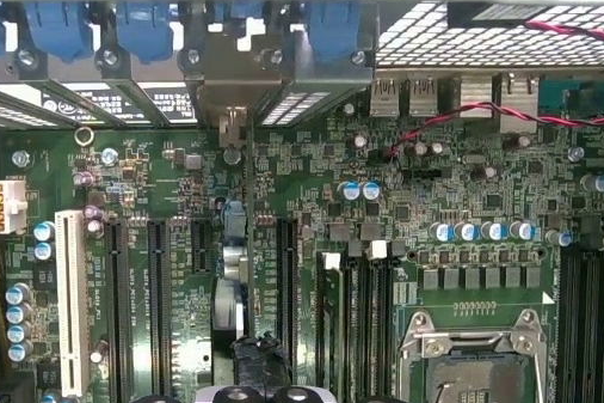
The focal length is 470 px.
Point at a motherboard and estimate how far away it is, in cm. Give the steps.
Location: (399, 275)
Edge pixels: (8, 256), (563, 276)
Span in pixels = √((563 - 8)² + (276 - 256)²) = 555 px
True span ≈ 27.4 cm
Distance = focal length · true span / span in pixels = 470 · 27.4 / 555 = 23.2 cm
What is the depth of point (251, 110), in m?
0.164
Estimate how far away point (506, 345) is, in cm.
23.4
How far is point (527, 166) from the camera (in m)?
0.231
